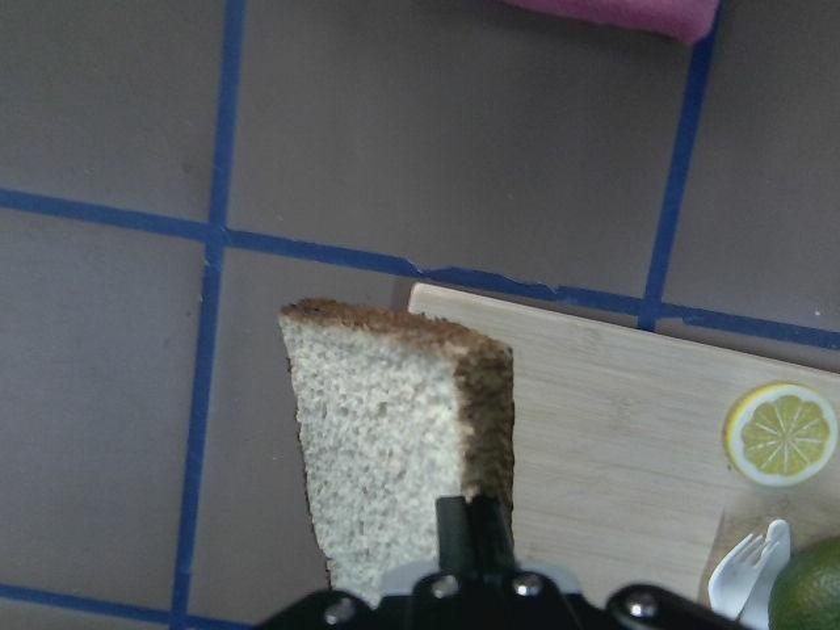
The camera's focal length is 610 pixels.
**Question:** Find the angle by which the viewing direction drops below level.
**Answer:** Roughly 79°

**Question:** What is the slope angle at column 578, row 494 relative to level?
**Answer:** Roughly 4°

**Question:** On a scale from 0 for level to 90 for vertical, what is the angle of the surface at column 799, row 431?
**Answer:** Roughly 3°

